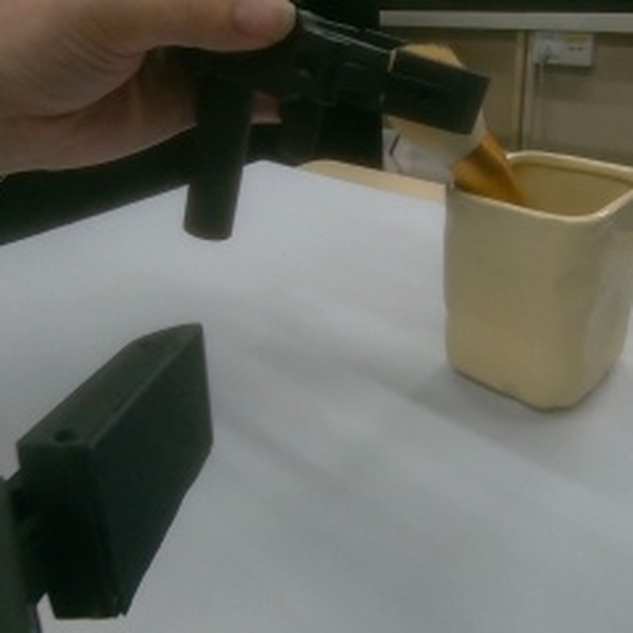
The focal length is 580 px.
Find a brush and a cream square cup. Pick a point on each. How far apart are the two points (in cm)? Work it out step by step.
Brush: pixel (473, 151), depth ~ 26.5 cm
Cream square cup: pixel (542, 259), depth ~ 25.0 cm
Difference across the image ~ 5.8 cm
Depth difference = 26.5 - 25.0 = 1.5 cm
Distance = sqrt(difference across the image**2 + depth difference**2) = sqrt(5.8**2 + 1.5**2) = 6.0 cm
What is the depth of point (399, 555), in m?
0.232
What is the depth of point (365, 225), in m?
0.528
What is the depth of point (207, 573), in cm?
23.2
